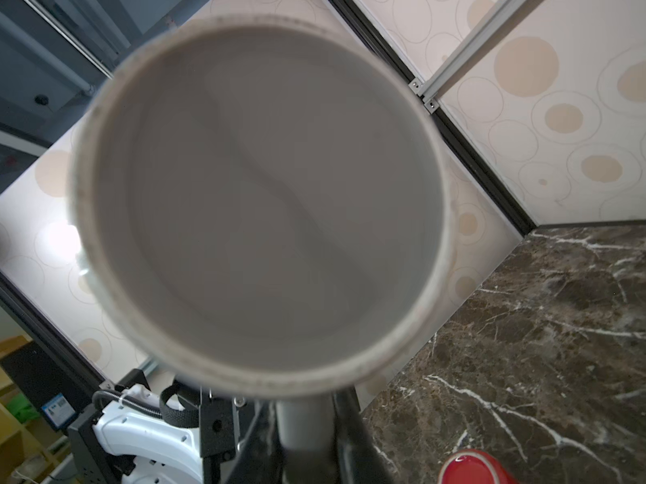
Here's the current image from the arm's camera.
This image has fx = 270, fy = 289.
1. How much distance separates the camera from the point at 511,191?
0.721 m
2. The point at 262,405 closer than 0.04 m to the lens? (Y/N)
N
3. Along the viewing direction, how far away is the point at 586,169?
0.545 m
4. The point at 629,326: more than 1 m from the lens or not? (Y/N)
N
5. Would you say the point at 464,418 lies more than 1.1 m from where the camera is? (Y/N)
N
6. Find the distance between the point at 586,169 and the point at 518,49.
0.252 m
